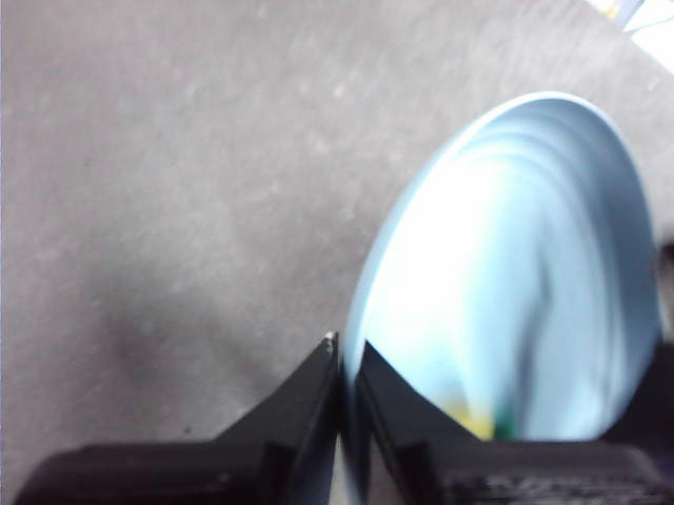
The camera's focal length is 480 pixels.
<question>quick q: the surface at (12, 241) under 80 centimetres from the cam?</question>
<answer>yes</answer>
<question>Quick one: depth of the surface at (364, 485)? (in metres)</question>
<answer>about 0.103 metres</answer>
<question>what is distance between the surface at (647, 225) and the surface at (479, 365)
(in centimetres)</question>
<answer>about 10.6 centimetres</answer>
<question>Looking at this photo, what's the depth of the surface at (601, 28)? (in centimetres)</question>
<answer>about 79.9 centimetres</answer>
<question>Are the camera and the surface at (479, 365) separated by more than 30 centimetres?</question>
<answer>no</answer>
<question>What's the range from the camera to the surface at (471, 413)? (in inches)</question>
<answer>about 7.0 inches</answer>
